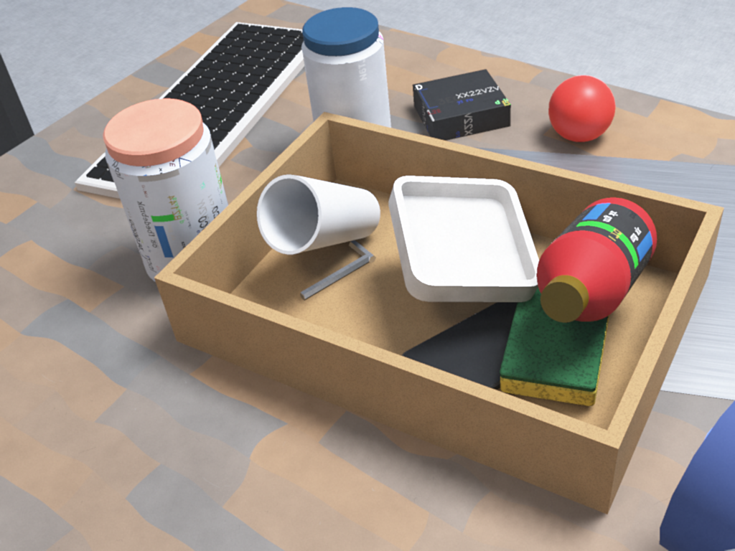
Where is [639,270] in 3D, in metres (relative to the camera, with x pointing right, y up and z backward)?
(0.203, 0.003, -0.658)

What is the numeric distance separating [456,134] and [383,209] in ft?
0.46

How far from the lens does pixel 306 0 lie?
9.860ft

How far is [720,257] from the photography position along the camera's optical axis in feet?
2.54

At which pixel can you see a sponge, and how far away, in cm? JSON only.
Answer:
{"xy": [553, 356], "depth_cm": 66.8}

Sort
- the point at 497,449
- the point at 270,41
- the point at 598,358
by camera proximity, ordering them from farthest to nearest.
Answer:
the point at 270,41 > the point at 598,358 > the point at 497,449

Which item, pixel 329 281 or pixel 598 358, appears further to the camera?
pixel 329 281

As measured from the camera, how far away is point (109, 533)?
62.9 centimetres

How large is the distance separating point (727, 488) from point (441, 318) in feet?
1.58

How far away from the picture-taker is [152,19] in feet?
9.88

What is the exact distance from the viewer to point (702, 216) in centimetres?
71.1

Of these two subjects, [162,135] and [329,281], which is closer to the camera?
[162,135]

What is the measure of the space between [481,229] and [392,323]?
0.359 feet

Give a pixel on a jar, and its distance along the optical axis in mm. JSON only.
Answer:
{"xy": [164, 176], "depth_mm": 720}

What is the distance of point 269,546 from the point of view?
0.61 metres

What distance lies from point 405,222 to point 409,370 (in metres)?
0.14

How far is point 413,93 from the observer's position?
983 millimetres

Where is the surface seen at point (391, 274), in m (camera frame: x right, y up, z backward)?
(0.022, 0.001, -0.794)

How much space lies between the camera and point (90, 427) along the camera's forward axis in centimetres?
70.2
